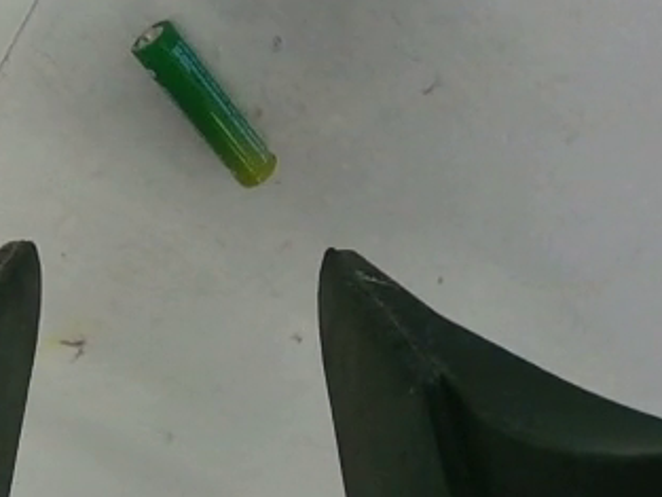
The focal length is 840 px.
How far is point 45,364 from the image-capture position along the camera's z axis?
0.744 feet

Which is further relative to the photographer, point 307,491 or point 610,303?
point 307,491

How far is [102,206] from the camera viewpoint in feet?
0.648

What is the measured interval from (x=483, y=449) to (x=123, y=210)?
14.3cm

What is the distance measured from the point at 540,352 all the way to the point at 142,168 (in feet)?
0.416

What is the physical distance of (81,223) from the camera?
20.0 centimetres

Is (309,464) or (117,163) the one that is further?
(309,464)

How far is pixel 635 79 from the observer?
202 millimetres

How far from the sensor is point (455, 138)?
20.4 cm

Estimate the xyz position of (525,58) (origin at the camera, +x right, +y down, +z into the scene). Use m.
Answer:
(0.043, -0.043, 0.193)

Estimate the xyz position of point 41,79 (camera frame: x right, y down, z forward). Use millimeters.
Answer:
(-64, -37, 174)

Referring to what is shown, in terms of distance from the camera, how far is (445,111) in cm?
19.8

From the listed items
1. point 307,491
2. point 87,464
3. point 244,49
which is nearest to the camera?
point 244,49

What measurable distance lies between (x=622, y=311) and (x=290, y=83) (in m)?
0.122

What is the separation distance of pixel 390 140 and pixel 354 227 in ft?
0.085

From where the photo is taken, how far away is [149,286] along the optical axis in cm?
21.6

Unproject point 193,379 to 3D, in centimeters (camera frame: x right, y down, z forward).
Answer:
(-3.9, 3.7, 23.9)

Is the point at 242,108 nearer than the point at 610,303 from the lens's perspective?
Yes

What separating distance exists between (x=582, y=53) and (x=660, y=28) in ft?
0.058

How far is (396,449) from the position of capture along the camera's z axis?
10.0 cm

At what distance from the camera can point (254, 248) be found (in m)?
0.214

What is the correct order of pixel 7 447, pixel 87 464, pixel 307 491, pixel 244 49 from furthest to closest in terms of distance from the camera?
pixel 307 491 > pixel 87 464 > pixel 244 49 > pixel 7 447
